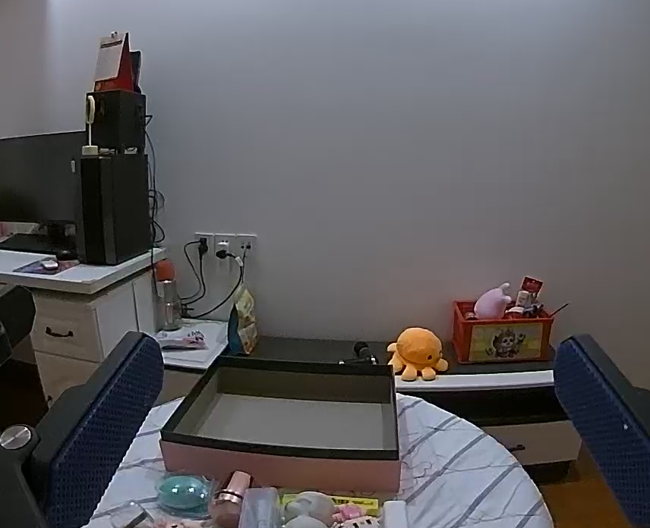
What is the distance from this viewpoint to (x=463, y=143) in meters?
1.564

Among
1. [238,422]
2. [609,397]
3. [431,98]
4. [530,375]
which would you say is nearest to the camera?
[609,397]

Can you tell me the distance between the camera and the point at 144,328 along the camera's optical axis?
1581 mm

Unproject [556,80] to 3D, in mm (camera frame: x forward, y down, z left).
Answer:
(1477, -659, -855)

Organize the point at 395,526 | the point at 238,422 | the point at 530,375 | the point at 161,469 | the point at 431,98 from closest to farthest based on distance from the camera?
the point at 395,526 < the point at 161,469 < the point at 238,422 < the point at 530,375 < the point at 431,98

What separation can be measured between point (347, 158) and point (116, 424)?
1585 mm

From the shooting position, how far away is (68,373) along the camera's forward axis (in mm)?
1323

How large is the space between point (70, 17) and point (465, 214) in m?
1.858

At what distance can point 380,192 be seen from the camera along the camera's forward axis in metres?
1.630

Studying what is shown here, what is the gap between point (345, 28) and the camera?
59.96 inches

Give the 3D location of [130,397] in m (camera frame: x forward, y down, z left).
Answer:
(0.098, 0.031, 0.044)

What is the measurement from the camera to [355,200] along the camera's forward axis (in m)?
1.645

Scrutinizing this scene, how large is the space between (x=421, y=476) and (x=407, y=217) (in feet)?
3.991

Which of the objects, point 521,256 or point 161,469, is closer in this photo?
point 161,469

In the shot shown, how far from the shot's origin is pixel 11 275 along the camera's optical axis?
1.278 meters

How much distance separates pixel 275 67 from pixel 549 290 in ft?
4.334

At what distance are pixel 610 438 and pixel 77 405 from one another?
10.9 cm

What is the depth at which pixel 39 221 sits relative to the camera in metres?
1.630

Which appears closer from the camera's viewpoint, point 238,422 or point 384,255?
point 238,422

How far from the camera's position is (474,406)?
1.364 meters

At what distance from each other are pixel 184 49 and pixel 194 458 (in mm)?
1555

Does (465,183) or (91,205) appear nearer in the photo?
(91,205)

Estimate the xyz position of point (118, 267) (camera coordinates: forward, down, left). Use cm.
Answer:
(142.8, 2.5, 67.2)
